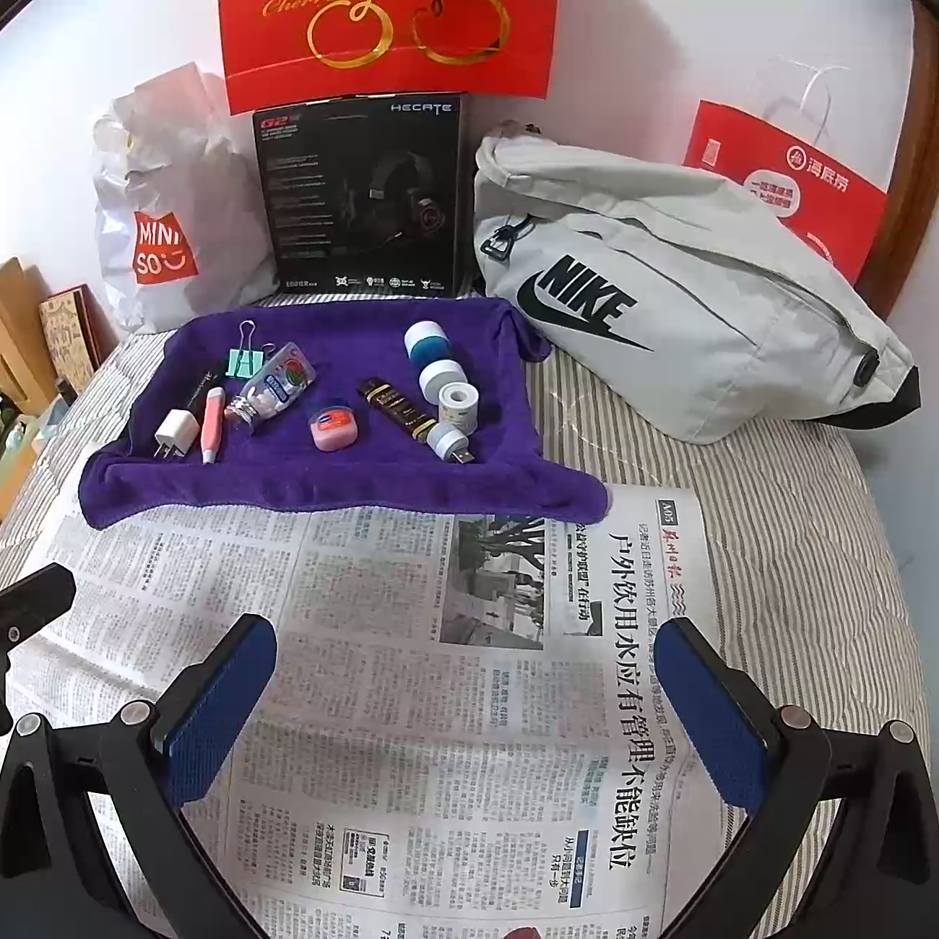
(1) Is the pink round tin seen at [332, 427] small enough across to fit between gripper fingers set to 70mm?
Solution: yes
(2) To end up at the white charger plug seen at [175, 434], should the grey Nike bag seen at [674, 304] be nudged left or right?
Solution: left
(3) Imagine someone sliding the pink pen seen at [211, 423] over to the black-gold tube seen at [397, 409]. Right or left, in the image?
Solution: right
(4) Toward the white charger plug seen at [175, 434]: must the pink round tin seen at [332, 427] shift left or right in the frame?
Solution: left
(5) If the green binder clip seen at [244, 358] were picked up and set down at the grey Nike bag seen at [674, 304], which way would it have moved across the image: left or right?
Solution: right
